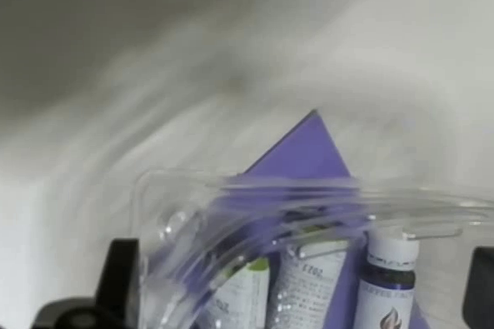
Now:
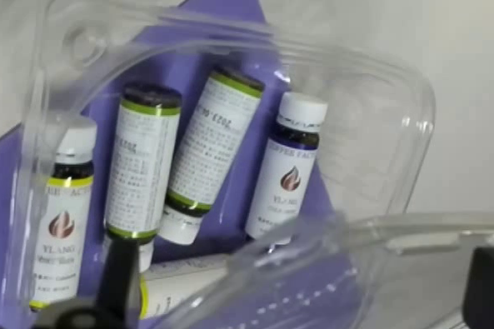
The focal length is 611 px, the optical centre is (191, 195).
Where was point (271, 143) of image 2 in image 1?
[365, 286]
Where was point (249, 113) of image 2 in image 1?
[340, 261]
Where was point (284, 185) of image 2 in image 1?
[384, 328]
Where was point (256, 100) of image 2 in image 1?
[344, 248]
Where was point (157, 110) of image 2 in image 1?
[246, 265]
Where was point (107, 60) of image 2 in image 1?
[192, 222]
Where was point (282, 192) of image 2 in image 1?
out of view
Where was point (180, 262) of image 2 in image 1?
out of view
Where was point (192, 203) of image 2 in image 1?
out of view
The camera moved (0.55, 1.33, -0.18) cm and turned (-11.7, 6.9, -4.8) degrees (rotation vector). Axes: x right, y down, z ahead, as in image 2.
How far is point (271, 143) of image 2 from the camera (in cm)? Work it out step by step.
In image 1: (365, 286)
Lens distortion: small
Without the rotation = (365, 286) rotated by (11.7, -6.9, 4.8) degrees = (283, 170)
Parallax in y = 170 − 143 = 27 px
Pixels from centre = 170 − 195 = -25 px
Depth = (focal length × move down − pixels from centre × move ahead) / parallax = (611 × 1.33 − (-25) × (-0.18)) / 27 = (812.63 − 4.5) / 27 = 808.13 / 27 = 29.9 cm
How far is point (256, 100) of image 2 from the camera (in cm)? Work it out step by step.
In image 1: (344, 248)
Lens distortion: small
Without the rotation = (344, 248) rotated by (11.7, -6.9, 4.8) degrees = (268, 132)
Parallax in y = 132 − 100 = 32 px
Pixels from centre = 132 − 195 = -63 px
Depth = (focal length × move down − pixels from centre × move ahead) / parallax = (611 × 1.33 − (-63) × (-0.18)) / 32 = (812.63 − 11.34) / 32 = 801.29 / 32 = 25.0 cm
